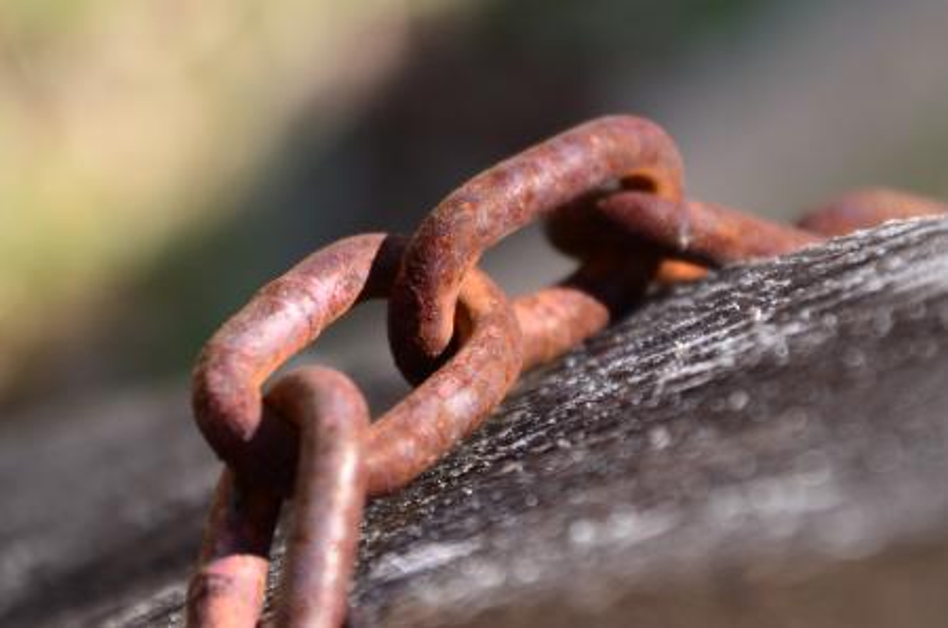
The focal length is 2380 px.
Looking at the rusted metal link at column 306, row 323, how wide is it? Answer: 2.7 centimetres
